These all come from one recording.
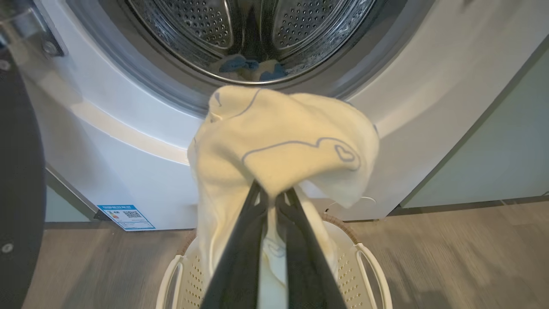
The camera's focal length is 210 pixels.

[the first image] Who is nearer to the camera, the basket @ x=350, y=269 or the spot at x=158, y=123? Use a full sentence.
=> The nearer to the camera, of the basket @ x=350, y=269 and the spot at x=158, y=123, is the spot at x=158, y=123.
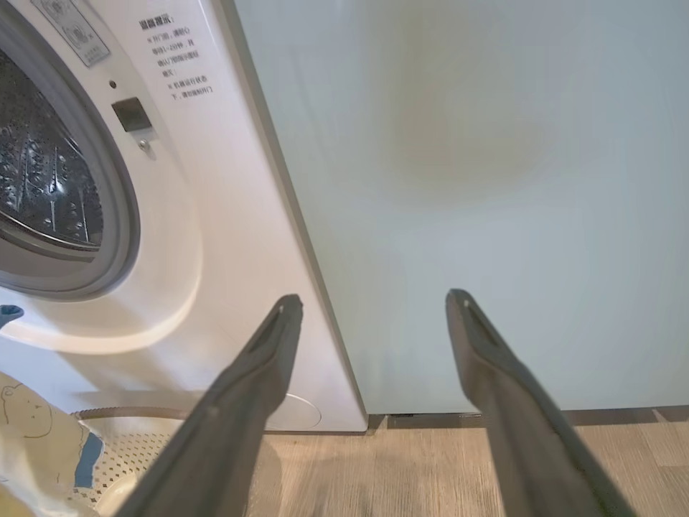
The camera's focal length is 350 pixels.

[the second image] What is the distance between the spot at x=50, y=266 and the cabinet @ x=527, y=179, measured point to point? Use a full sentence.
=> The real-world distance between the spot at x=50, y=266 and the cabinet @ x=527, y=179 is approximately 51.7 cm.
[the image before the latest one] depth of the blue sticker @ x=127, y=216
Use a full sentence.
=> The distance between the camera and the blue sticker @ x=127, y=216 comes out to 40.0 cm.
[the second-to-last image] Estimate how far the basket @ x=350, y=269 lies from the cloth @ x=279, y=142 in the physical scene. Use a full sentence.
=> The segment joining the cloth @ x=279, y=142 and the basket @ x=350, y=269 has a length of 35.1 cm.
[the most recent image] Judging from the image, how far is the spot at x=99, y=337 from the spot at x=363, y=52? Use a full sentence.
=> The actual distance between the spot at x=99, y=337 and the spot at x=363, y=52 is close to 47.1 cm.
